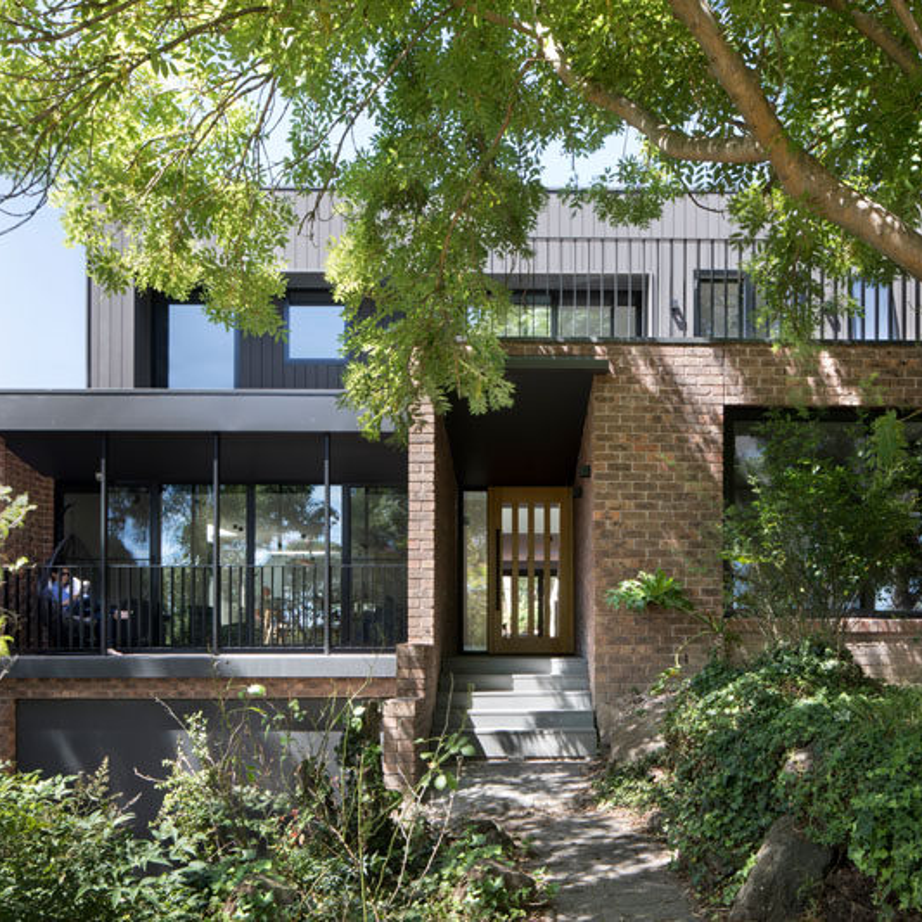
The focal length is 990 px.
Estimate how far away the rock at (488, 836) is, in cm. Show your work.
Edge pixels: (466, 821), (519, 855)
Actual size ~ 41.5 cm
Size in pixels = sqrt((519 - 466)**2 + (855 - 821)**2) = 63 px
Distance from the camera = focal length * actual size / size in pixels = 990 * 41.5 / 63 = 652.1 cm
